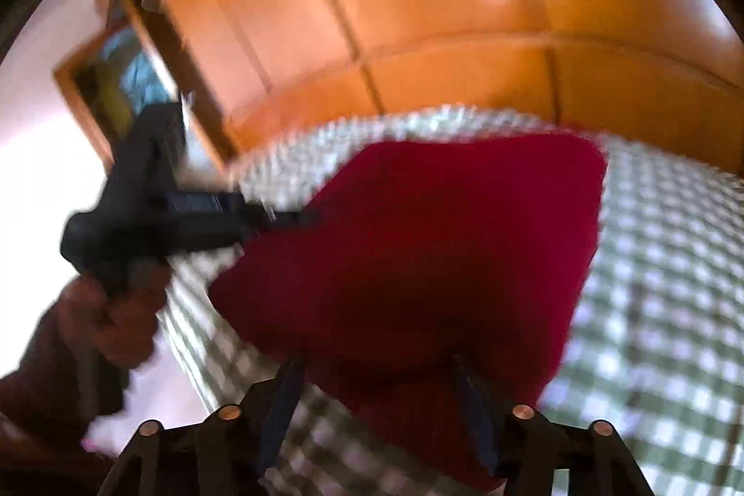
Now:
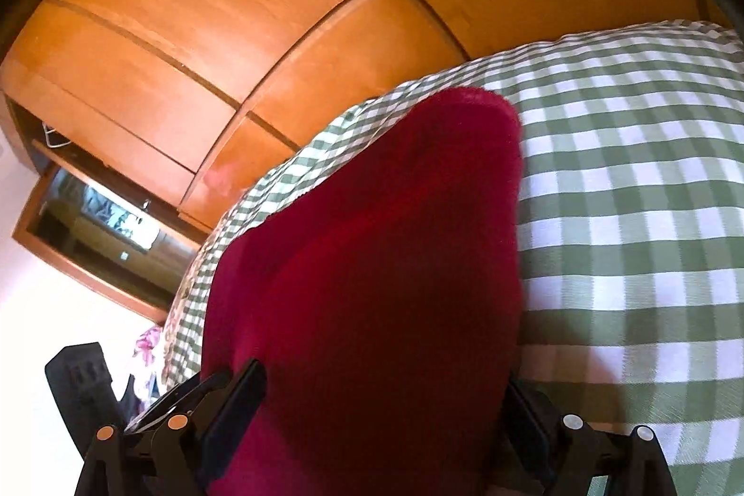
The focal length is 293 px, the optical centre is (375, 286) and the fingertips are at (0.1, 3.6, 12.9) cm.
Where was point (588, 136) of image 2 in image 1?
[628, 232]
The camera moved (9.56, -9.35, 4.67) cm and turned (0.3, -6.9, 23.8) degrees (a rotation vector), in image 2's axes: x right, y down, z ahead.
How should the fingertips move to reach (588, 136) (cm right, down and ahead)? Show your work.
In image 1: (628, 232)
Lens distortion: too large to triangulate
Depth ~ 11.2 cm
Right of the camera ~ 11.6 cm
Down from the camera ~ -8.2 cm
Offset = (right, down, depth) - fingertips = (11.6, -8.2, 11.2) - (0.1, 3.6, 12.9) = (11.5, -11.8, -1.7) cm
Would the fingertips close on that exact spot? no
